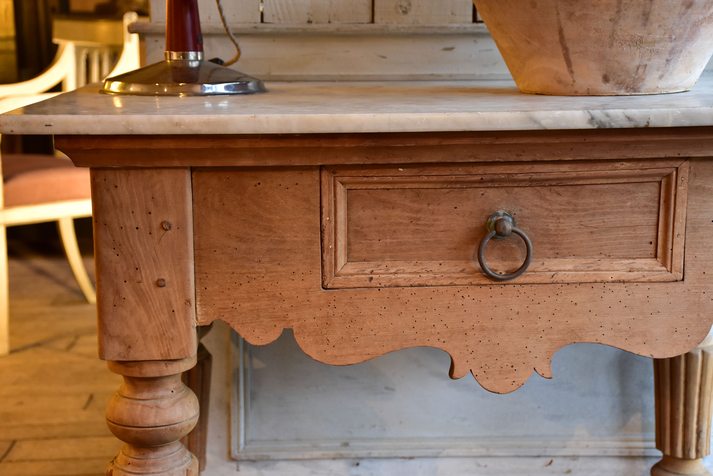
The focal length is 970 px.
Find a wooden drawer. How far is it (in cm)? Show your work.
Position in the image: (537, 202)
Endpoints: (323, 228), (685, 216)
Size in pixels = √((685 − 323)² + (228 − 216)²) = 362 px
True size ≈ 39.3 cm
Distance from the camera = focal length × true size / size in pixels = 970 × 39.3 / 362 = 105.3 cm
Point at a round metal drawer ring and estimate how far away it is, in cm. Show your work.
Position in the image: (503, 230)
Endpoints: (501, 211), (505, 280)
Size in pixels = √((505 − 501)² + (280 − 211)²) = 69 px
True size ≈ 7.4 cm
Distance from the camera = focal length × true size / size in pixels = 970 × 7.4 / 69 = 104.0 cm
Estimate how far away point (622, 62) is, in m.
1.115
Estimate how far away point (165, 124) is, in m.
0.965
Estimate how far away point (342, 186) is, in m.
1.039
